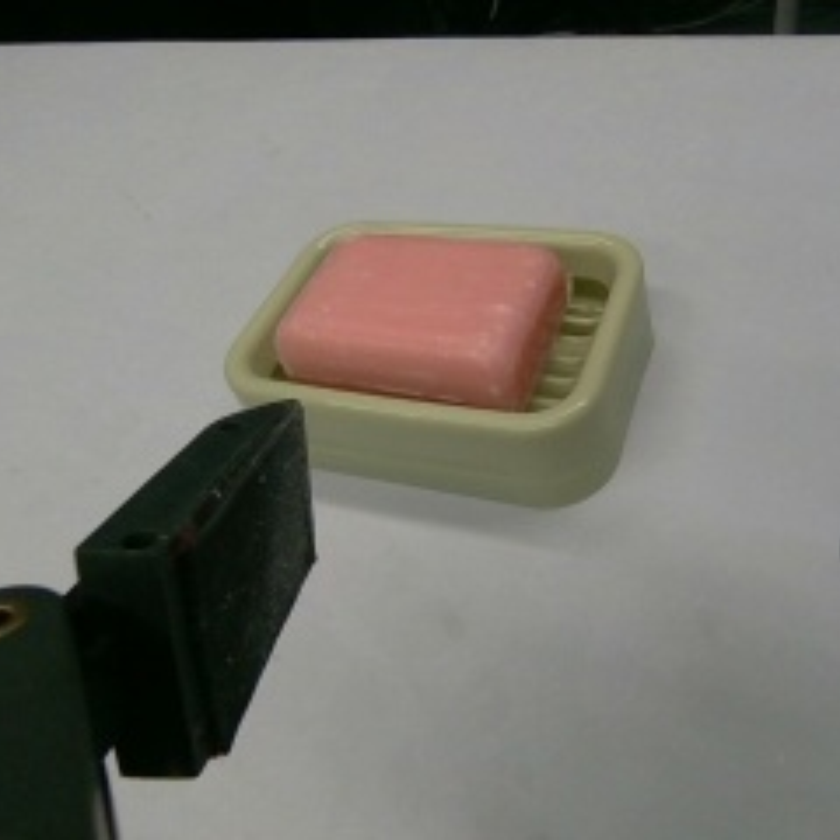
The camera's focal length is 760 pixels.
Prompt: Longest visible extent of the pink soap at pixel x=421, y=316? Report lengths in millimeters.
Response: 78 millimeters

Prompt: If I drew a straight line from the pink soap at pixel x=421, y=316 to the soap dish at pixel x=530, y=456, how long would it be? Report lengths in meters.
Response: 0.051 meters

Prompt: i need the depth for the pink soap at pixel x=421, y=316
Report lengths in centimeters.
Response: 21.5 centimeters

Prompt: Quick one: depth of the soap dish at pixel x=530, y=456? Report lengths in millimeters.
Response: 204 millimeters

